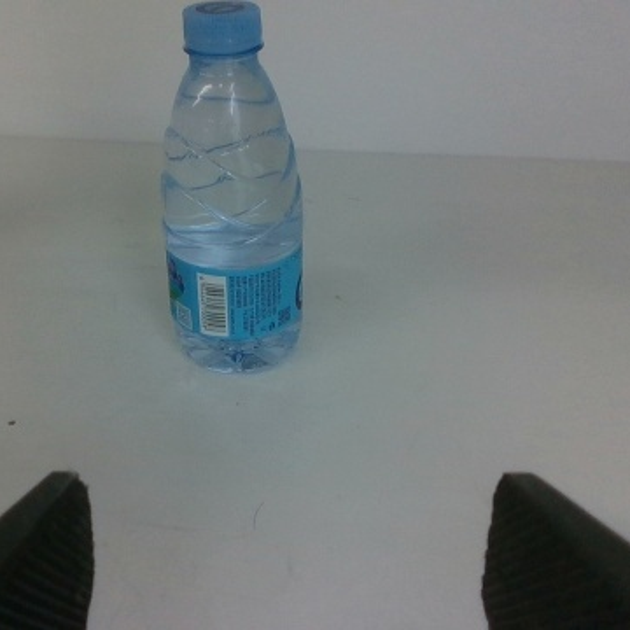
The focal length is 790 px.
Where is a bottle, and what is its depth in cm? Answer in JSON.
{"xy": [228, 177], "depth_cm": 33.2}
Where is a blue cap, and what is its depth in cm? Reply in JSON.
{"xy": [228, 25], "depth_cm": 31.0}
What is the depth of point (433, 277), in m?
0.473
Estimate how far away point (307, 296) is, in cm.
45.9
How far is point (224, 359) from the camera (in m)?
0.387
